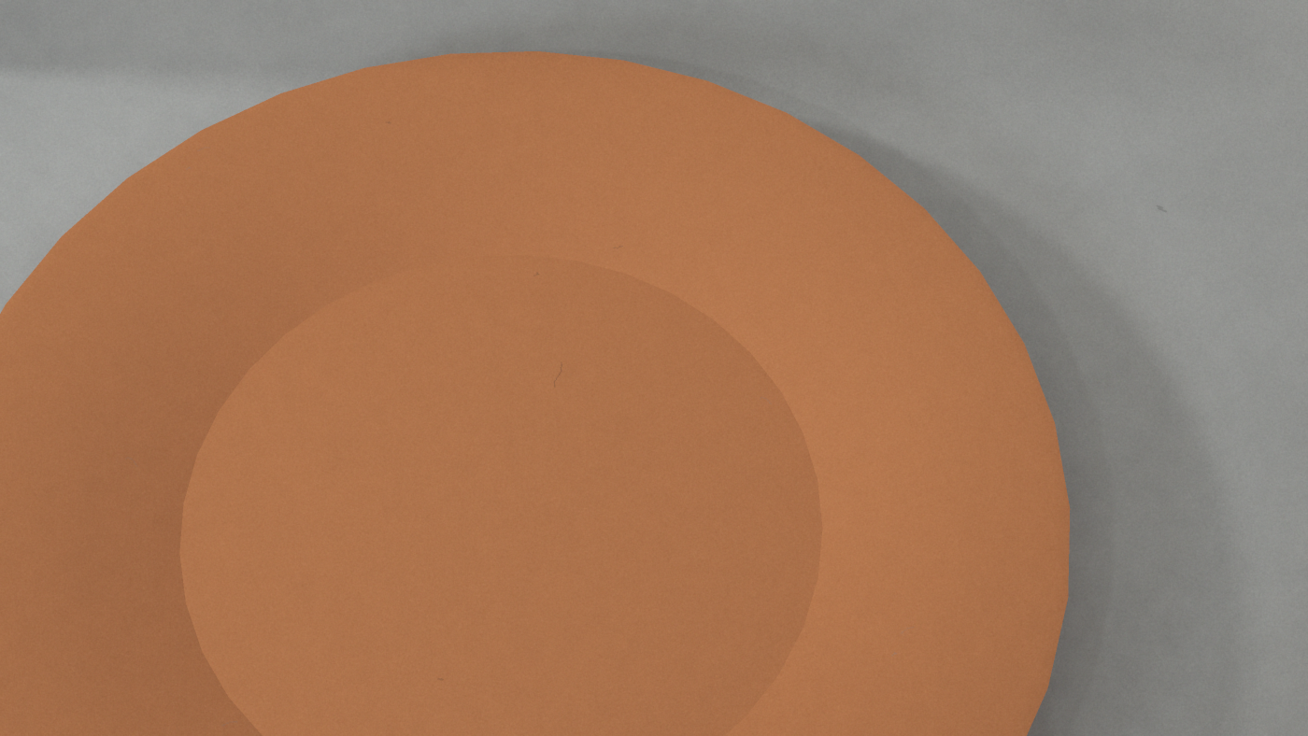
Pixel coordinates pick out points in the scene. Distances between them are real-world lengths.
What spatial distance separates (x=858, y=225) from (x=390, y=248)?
11.1 centimetres

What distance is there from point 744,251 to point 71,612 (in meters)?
0.17

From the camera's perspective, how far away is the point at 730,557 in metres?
0.46

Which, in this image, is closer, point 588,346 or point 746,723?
point 746,723

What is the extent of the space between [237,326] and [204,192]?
0.04 meters

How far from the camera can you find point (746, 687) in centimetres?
44.5

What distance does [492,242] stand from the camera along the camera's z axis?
0.50 metres

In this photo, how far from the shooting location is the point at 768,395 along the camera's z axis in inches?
19.04

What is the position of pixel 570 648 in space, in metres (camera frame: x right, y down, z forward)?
(-0.018, 0.060, 0.449)

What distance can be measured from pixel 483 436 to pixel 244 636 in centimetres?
7.0

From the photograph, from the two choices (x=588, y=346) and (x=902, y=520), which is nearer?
(x=902, y=520)

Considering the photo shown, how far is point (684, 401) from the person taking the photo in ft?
1.58

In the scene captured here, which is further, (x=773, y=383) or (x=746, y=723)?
(x=773, y=383)

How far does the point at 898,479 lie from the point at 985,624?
1.61 inches

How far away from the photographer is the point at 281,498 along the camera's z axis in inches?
18.40

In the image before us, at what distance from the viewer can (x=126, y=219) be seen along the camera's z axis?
1.616 feet

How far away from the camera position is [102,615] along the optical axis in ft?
1.46

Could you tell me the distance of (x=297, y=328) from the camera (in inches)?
19.36

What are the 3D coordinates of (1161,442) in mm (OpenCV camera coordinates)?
(117, 17, 483)

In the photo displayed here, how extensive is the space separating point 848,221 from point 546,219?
7.3cm

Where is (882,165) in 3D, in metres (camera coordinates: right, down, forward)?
(0.057, -0.051, 0.525)
